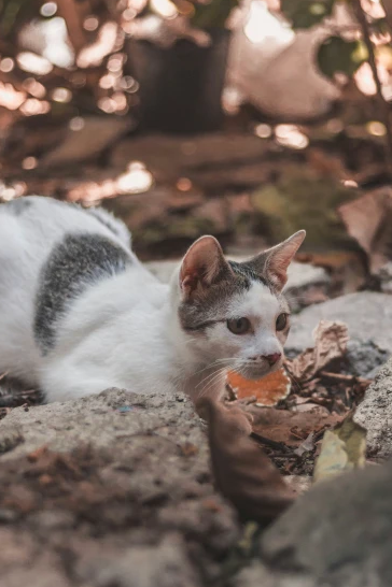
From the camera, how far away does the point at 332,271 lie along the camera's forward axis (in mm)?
4574

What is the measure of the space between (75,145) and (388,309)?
135 inches

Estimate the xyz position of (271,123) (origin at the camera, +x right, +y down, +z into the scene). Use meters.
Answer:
(0.63, -1.40, 7.55)

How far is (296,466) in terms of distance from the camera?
8.30ft

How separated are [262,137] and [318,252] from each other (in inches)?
102

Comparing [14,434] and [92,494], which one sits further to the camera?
[14,434]

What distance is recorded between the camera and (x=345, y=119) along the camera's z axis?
22.4 ft

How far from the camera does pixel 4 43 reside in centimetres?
739

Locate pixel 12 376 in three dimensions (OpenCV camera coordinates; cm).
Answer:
(-71, 32, 350)

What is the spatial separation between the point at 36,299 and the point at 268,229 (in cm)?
204

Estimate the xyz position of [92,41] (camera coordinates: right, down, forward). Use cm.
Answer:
(-81, -197, 725)

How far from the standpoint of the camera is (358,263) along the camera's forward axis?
4596mm

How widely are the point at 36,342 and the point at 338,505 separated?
1946 millimetres

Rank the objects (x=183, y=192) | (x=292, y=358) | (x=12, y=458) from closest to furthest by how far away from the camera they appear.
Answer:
(x=12, y=458)
(x=292, y=358)
(x=183, y=192)

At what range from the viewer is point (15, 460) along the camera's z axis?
1.98m

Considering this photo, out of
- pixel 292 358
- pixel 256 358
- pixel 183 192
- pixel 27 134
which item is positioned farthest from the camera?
pixel 27 134

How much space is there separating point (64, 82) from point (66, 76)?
0.05 m

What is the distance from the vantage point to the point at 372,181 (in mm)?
5934

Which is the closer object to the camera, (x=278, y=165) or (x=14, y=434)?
(x=14, y=434)

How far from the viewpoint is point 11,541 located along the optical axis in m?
1.69

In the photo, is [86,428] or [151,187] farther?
[151,187]

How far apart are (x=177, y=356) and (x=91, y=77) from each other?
4972mm

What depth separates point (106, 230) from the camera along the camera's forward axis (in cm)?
386
